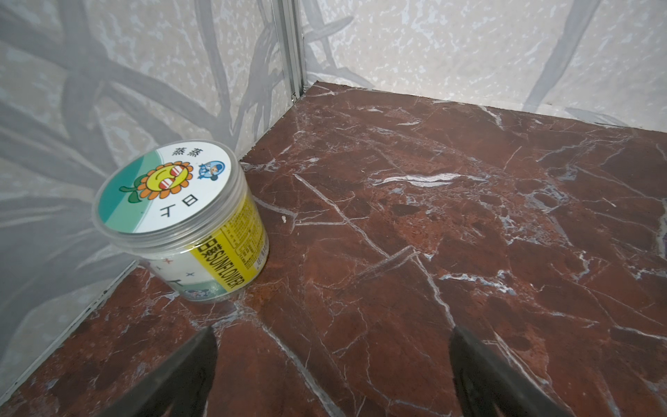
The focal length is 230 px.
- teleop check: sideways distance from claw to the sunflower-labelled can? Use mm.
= 86 left
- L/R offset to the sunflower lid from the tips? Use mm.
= 98 left
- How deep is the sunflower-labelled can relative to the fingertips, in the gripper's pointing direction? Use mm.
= 52
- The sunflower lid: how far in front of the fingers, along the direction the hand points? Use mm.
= 70
